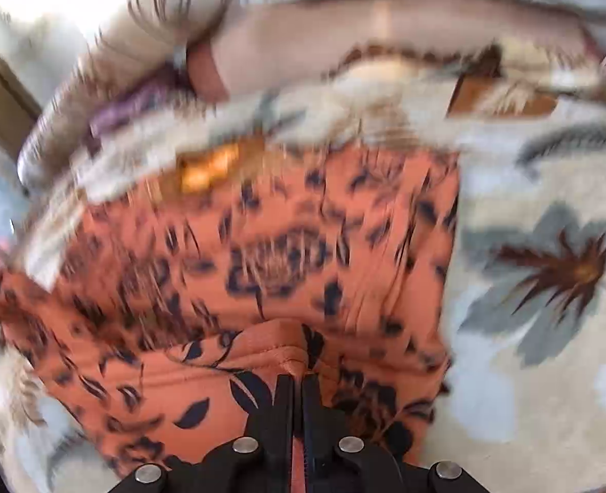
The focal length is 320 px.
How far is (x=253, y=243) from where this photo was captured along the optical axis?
0.738 feet

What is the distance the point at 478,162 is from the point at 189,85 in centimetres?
54.3

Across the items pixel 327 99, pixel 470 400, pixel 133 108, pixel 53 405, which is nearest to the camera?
pixel 470 400

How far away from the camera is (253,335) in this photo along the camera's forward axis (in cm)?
14.9

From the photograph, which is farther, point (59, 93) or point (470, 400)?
point (59, 93)

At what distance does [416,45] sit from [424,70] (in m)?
0.049

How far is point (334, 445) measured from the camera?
70mm

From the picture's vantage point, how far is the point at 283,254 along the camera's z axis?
0.211 m

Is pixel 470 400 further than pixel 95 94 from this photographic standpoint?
No

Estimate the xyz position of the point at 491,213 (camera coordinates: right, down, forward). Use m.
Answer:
(0.140, -0.029, 0.206)

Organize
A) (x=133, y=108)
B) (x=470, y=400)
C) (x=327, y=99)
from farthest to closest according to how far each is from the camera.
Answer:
(x=133, y=108) → (x=327, y=99) → (x=470, y=400)

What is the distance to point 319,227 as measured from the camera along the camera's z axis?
217 mm

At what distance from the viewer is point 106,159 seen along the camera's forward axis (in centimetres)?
51.5

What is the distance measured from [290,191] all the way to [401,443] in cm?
19.2

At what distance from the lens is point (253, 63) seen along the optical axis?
463mm

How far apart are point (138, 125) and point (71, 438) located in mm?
573

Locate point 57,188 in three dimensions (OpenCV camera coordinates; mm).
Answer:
(-562, -160, 566)

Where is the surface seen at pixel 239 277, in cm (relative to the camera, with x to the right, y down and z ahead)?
(-4.3, 2.0, 20.8)

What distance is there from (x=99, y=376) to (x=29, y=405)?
17.2 cm

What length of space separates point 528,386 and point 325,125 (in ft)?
1.035

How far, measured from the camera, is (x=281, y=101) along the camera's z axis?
0.419 meters

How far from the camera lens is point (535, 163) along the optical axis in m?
0.220

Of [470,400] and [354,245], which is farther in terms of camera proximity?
[354,245]
